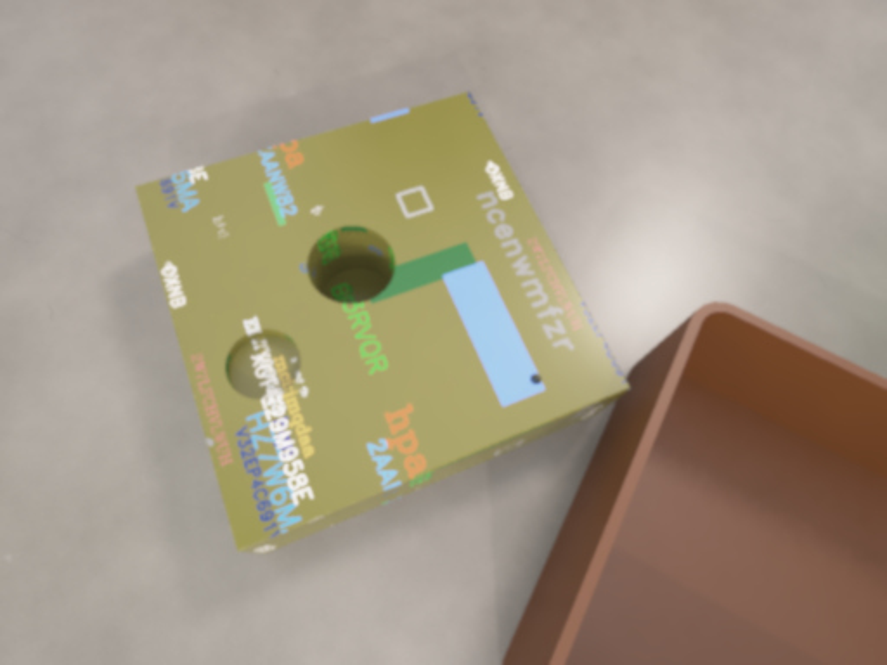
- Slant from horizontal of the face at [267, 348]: 0 deg
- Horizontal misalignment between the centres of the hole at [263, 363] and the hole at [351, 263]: 52 mm
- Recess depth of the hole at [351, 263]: 38 mm
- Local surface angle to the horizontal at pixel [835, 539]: 0 deg
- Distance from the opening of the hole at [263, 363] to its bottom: 7 mm
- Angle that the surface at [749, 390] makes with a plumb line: 0 deg
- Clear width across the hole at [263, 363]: 28 mm
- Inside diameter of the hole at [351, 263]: 35 mm
